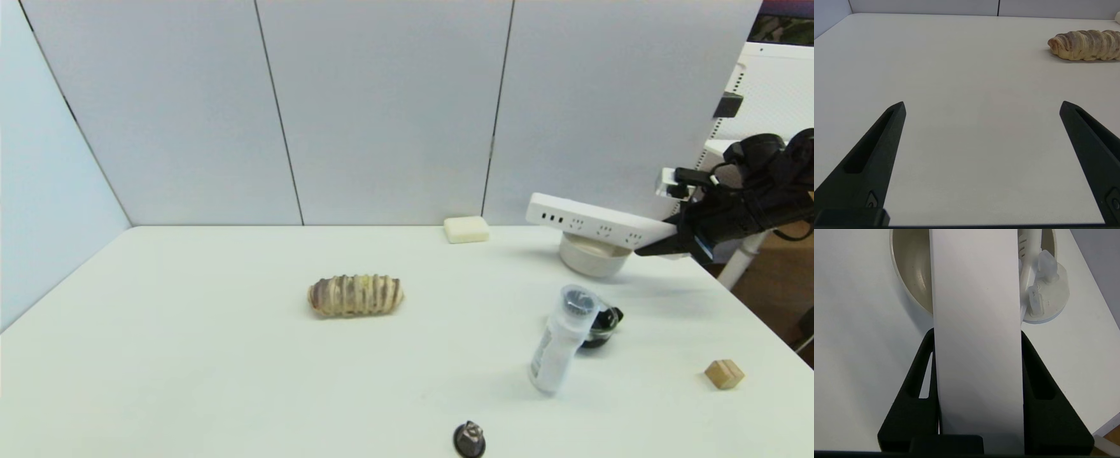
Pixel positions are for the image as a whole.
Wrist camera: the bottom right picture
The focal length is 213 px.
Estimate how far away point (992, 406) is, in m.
0.081
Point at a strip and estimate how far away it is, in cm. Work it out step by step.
Location: (977, 305)
Endpoints: (934, 340), (1020, 337)
Span in pixels = sqrt((1020 - 934)^2 + (340 - 337)^2) = 86 px
True span ≈ 3.2 cm
Distance from the camera = focal length * true span / span in pixels = 213 * 3.2 / 86 = 7.9 cm
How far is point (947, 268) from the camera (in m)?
0.079
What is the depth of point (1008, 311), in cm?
8.0
